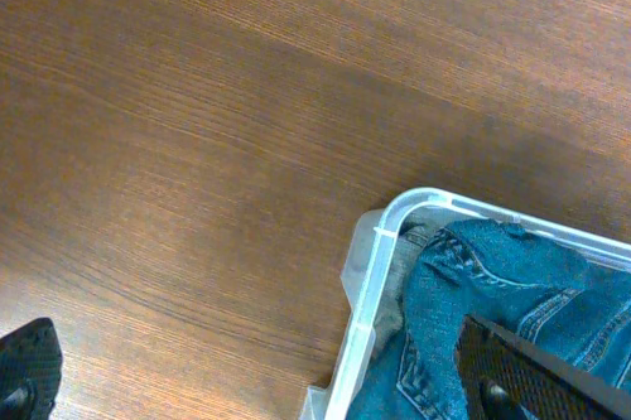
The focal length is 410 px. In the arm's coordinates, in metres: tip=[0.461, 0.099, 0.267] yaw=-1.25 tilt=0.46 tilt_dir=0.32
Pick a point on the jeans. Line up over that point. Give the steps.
Jeans: at (494, 270)
Spot straight below the gripper: (258, 232)
Gap right in the image ≈ 0.138 m
Gap up in the image ≈ -0.009 m
Image right, in the arm's axes = (cos(yaw), sin(yaw)) = (cos(-1.25), sin(-1.25)) = (0.315, -0.949)
Image up, in the arm's axes = (-sin(yaw), cos(yaw)) = (0.949, 0.315)
Move = gap right * image right + gap up * image up = 0.138 * (0.315, -0.949) + (-0.009) * (0.949, 0.315) = (0.035, -0.134) m
Goal = tip + move = (0.461, 0.099) + (0.035, -0.134) = (0.496, -0.035) m
Length of the move = sqrt(0.035^2 + (-0.134)^2) = 0.138 m
Lined up already (within 0.02 m)? 0.138 >= 0.02, so no
